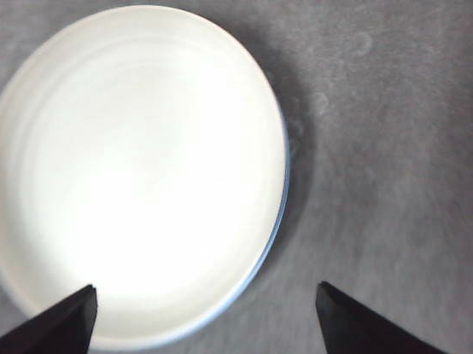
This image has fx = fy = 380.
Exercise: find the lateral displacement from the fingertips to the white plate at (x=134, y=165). 0.050 m to the left
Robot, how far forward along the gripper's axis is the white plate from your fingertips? 0.150 m
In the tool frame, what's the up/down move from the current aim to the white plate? 0.001 m up
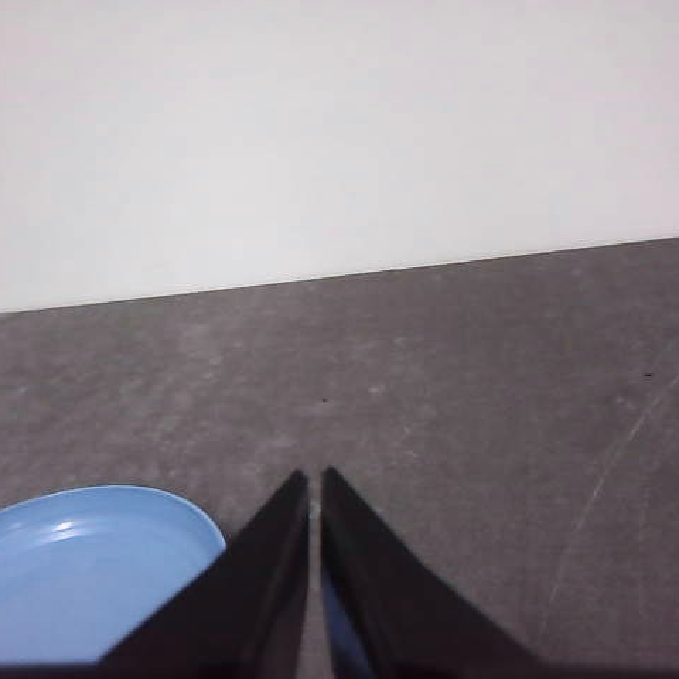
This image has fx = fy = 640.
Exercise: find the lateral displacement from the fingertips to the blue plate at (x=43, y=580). 0.143 m to the left
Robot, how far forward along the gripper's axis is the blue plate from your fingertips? 0.167 m
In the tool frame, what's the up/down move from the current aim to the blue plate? 0.171 m down
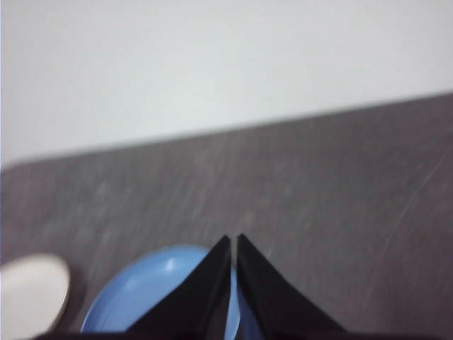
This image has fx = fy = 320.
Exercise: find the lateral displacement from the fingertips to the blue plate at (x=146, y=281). 0.119 m to the left
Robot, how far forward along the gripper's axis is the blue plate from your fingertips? 0.254 m
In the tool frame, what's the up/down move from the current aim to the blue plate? 0.234 m down
